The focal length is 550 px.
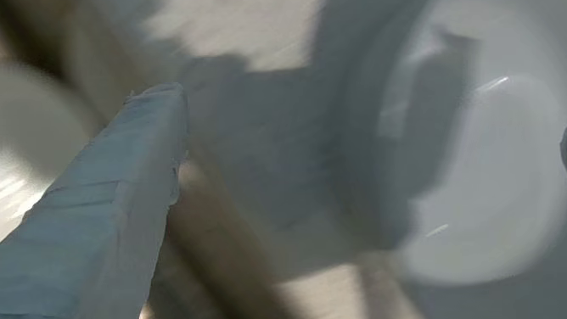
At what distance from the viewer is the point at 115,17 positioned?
0.17 m

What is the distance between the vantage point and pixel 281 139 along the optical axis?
195 millimetres

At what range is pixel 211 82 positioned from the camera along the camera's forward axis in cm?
18.6

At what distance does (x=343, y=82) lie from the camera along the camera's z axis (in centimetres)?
19.9

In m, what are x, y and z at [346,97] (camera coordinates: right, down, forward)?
(0.023, -0.023, 0.199)

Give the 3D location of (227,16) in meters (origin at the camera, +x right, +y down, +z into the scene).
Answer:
(-0.018, -0.048, 0.183)

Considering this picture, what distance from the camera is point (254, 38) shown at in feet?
0.61

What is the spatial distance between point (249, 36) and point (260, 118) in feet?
0.09

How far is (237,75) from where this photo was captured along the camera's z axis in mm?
188

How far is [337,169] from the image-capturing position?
20.4 centimetres

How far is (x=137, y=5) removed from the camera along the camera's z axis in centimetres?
17.6

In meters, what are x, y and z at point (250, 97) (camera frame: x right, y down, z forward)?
(-0.011, -0.021, 0.190)

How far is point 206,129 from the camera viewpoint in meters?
0.19
